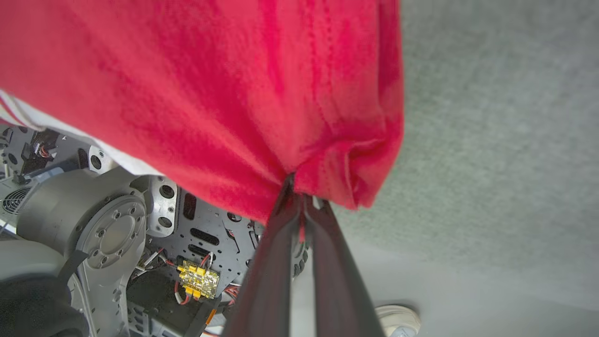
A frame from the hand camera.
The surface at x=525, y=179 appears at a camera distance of 8.6 cm.
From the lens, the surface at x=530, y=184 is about 8.6 cm away.
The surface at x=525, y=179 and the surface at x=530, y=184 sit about 0.3 cm from each other.
